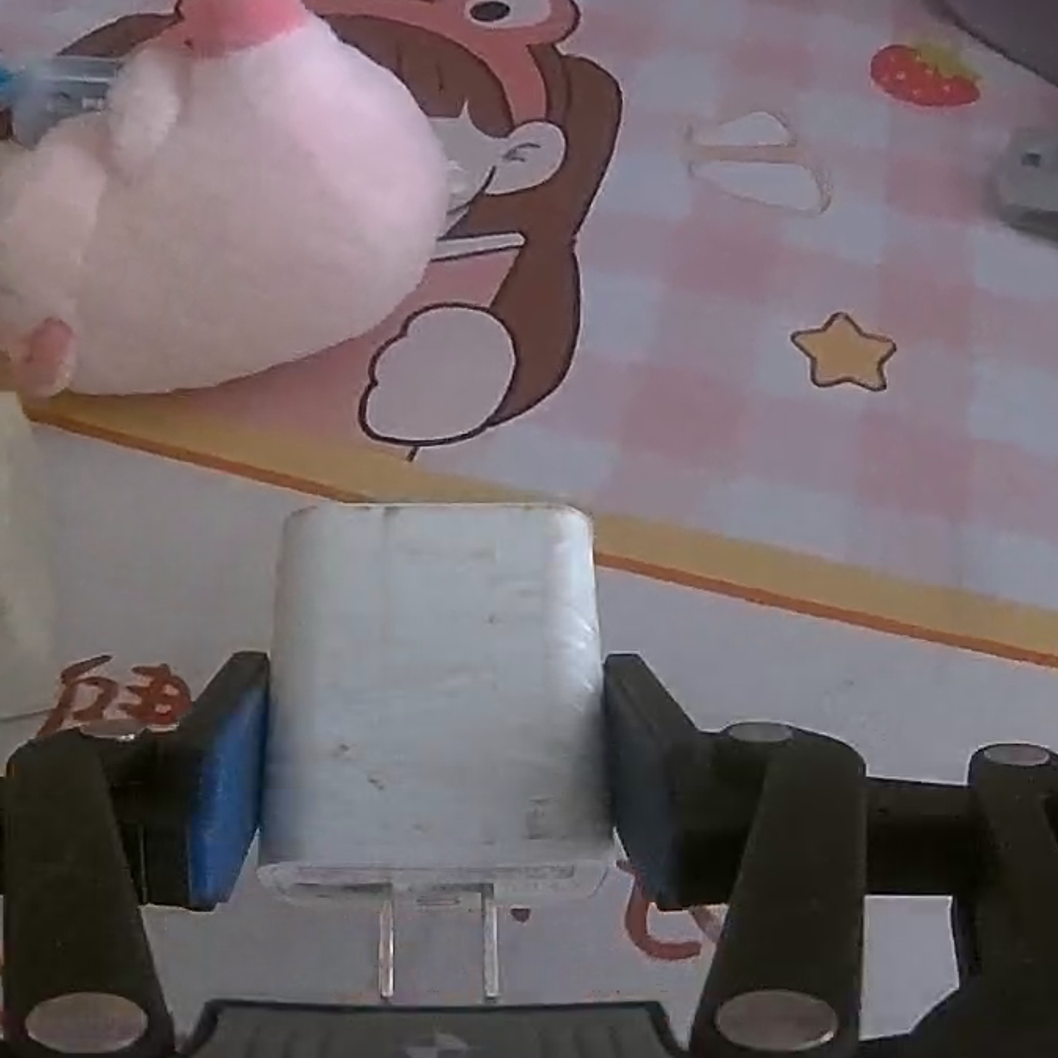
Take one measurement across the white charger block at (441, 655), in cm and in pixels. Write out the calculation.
Actual size ≈ 4.5 cm
Opposite edges: (434, 894), (447, 505)
Apparent size = √((447 - 434)² + (894 - 505)²) = 389 px
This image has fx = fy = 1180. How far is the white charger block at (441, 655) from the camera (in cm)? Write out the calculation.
Distance = focal length × actual size / apparent size = 1180 × 4.5 / 389 = 13.7 cm
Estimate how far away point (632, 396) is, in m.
0.259
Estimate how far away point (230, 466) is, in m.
0.253
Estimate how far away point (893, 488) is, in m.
0.238
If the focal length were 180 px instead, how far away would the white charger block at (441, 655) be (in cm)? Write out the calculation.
Distance = focal length × actual size / apparent size = 180 × 4.5 / 389 = 2.1 cm
